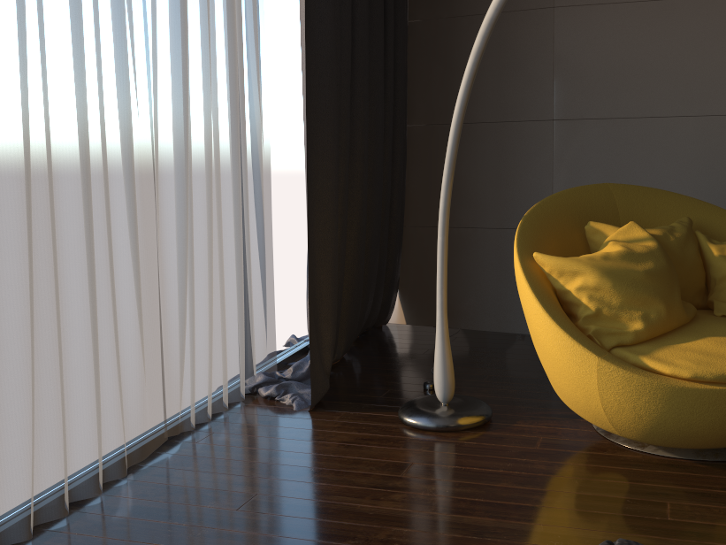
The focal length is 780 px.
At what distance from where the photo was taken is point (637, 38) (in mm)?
4565

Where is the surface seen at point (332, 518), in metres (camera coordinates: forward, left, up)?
(2.42, 0.09, -0.75)

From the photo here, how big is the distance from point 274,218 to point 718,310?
234 cm

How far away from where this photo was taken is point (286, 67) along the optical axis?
442 centimetres

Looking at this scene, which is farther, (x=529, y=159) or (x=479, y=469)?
(x=529, y=159)

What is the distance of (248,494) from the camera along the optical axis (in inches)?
104

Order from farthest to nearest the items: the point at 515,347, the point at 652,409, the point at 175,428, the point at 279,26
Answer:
1. the point at 515,347
2. the point at 279,26
3. the point at 175,428
4. the point at 652,409

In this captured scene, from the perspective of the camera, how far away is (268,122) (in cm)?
398

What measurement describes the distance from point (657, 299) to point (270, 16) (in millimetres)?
2556

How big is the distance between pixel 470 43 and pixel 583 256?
2.51m

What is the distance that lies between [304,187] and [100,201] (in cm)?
212

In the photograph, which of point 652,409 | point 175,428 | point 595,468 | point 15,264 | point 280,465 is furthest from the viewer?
point 175,428

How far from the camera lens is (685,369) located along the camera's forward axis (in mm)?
2544

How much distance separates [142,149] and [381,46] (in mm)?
2018

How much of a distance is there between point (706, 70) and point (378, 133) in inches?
78.7

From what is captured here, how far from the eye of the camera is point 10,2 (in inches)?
88.1

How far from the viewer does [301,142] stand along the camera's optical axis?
465 centimetres

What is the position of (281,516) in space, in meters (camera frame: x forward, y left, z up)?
(2.45, 0.25, -0.75)

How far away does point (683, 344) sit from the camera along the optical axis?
8.98 feet

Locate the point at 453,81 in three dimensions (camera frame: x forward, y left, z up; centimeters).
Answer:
(513, -60, 127)

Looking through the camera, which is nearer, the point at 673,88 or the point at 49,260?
the point at 49,260

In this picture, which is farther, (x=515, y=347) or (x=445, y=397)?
(x=515, y=347)

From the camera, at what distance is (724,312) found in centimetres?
300
